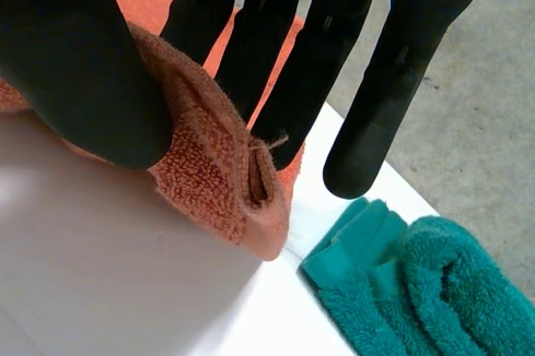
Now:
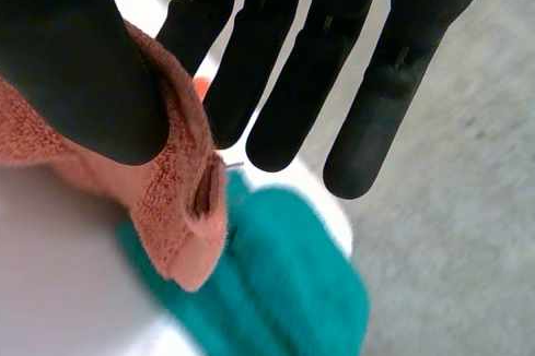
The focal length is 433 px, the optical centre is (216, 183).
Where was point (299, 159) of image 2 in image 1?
[419, 193]
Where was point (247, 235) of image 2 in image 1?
[470, 267]
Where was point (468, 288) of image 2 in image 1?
out of view
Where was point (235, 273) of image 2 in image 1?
[456, 314]
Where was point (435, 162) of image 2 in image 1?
out of view
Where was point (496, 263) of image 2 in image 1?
out of view
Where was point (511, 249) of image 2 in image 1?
out of view
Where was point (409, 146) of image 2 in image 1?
out of view
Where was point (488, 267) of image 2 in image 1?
out of view
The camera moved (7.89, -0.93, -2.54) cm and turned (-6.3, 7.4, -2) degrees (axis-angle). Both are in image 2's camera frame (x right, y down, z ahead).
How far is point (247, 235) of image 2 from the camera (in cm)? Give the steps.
Match in image 1: (470, 267)
Lens distortion: small
Corrected for the turn = (470, 267) rotated by (6.3, -7.4, 2) degrees = (395, 222)
Parallax in x = 395 − 247 = 148 px
Pixels from centre = 395 − 216 = 179 px
Depth = (focal length × move right − pixels from centre × move ahead) ÷ parallax = (433 × 7.89 − 179 × (-2.54)) ÷ 148 = (3416.37 − (-454.66)) ÷ 148 = 3871.03 ÷ 148 = 26.2 cm
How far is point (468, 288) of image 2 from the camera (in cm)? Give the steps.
Match in image 1: out of view, so can't triangulate
Depth by eye ≈ 64.0 cm
